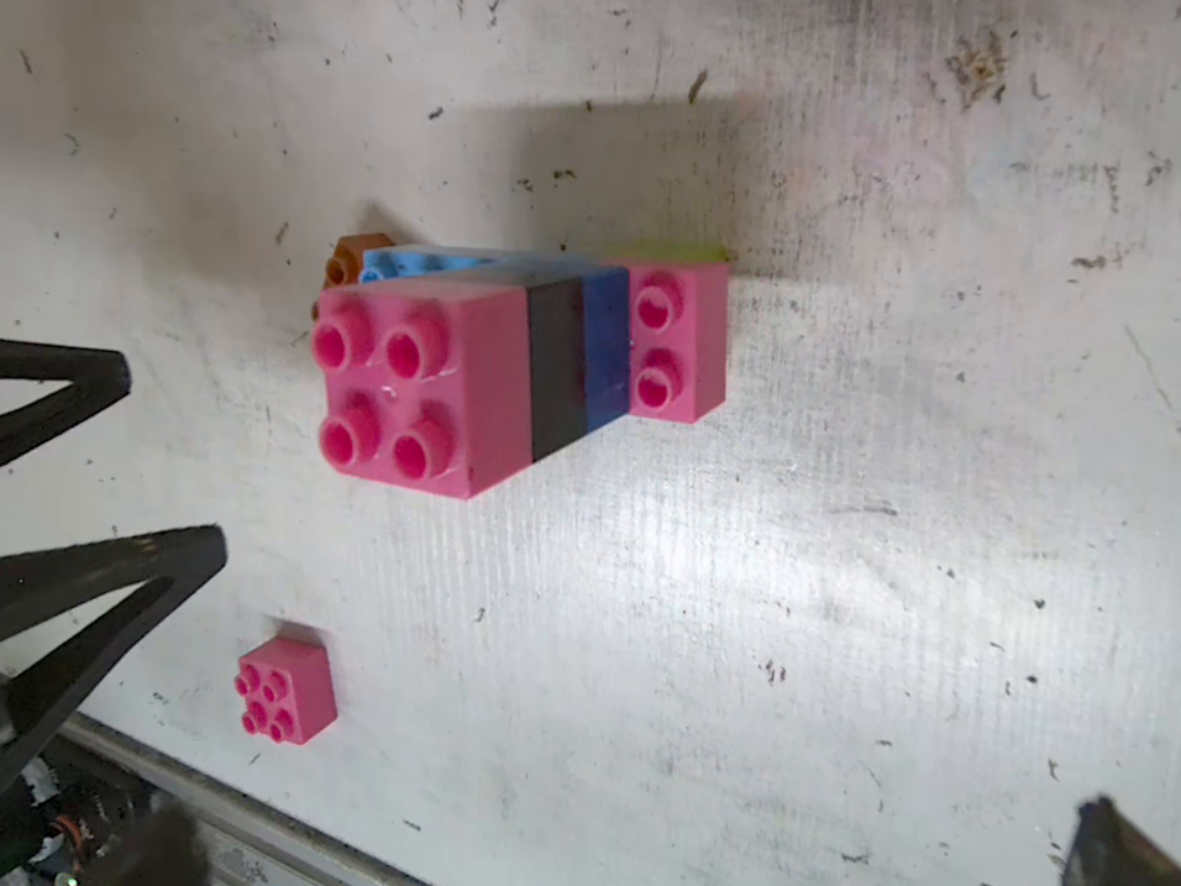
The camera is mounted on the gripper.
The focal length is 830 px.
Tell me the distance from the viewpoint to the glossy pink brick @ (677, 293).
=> 18.1cm
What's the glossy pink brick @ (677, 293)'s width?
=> 2.2cm
